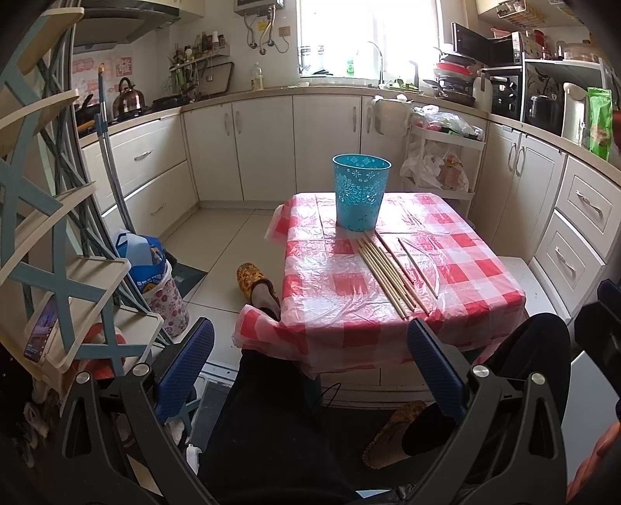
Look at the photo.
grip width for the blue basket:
109 millimeters
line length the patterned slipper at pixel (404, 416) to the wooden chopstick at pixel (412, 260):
409 millimeters
